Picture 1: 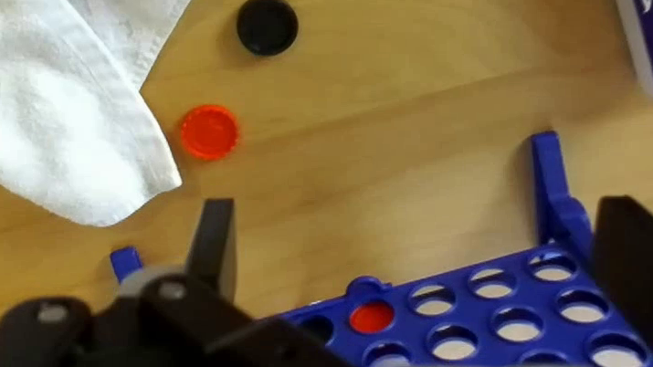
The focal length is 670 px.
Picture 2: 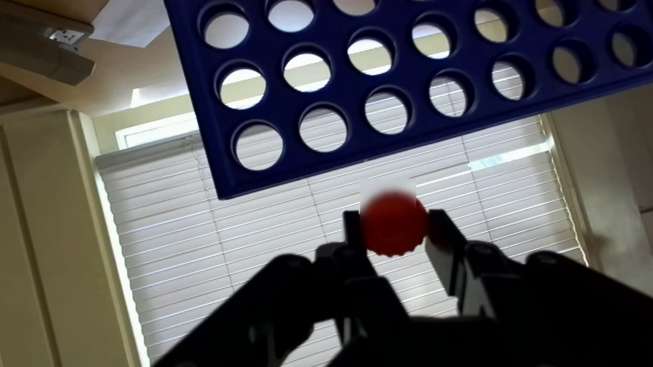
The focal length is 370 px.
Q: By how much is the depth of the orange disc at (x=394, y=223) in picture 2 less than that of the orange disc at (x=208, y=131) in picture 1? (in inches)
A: 8.3 inches.
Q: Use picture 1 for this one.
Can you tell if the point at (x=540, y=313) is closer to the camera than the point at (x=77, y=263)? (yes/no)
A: Yes.
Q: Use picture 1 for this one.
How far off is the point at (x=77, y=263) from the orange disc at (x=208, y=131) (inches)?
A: Roughly 4.8 inches.
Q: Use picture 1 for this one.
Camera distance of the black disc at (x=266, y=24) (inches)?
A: Roughly 13.2 inches.
